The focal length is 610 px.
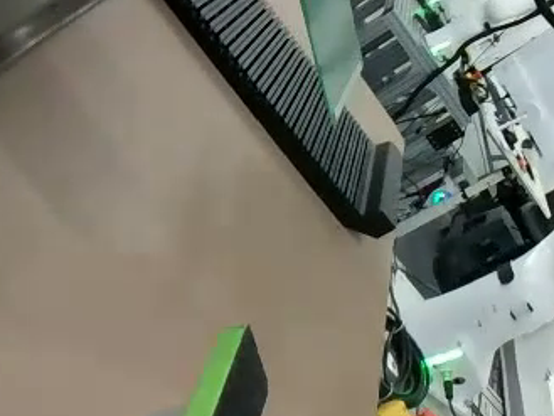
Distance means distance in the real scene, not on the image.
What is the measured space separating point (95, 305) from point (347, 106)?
56.0 cm

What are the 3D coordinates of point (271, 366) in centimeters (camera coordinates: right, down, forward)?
(-0.6, 12.4, 46.9)

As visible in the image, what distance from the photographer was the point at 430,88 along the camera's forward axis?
2.441 meters

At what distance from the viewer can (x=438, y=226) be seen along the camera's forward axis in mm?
3544

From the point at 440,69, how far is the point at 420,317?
5.335ft

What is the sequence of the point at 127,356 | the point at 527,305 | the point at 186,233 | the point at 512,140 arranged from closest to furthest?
the point at 127,356 → the point at 186,233 → the point at 527,305 → the point at 512,140

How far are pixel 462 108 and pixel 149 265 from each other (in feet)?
7.405

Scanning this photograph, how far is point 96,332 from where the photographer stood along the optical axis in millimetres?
351

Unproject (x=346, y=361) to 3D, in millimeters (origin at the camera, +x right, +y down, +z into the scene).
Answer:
(62, 144, 558)

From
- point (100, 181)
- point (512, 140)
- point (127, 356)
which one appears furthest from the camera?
point (512, 140)

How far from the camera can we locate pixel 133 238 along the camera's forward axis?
0.414 m

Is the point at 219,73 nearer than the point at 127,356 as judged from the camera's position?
No

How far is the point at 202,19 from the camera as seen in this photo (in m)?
0.594

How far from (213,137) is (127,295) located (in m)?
0.209

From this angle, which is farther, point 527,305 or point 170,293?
point 527,305

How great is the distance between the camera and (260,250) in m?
0.529

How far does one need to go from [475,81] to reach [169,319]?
2.406 meters

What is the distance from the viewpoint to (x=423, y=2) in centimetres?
273.0

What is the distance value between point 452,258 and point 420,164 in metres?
0.836

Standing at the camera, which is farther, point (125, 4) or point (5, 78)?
point (125, 4)

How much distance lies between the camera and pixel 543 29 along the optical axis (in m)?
2.420

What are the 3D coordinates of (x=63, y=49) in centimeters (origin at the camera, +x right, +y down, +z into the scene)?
(-16.4, -11.5, 43.4)

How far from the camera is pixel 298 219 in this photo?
23.98 inches
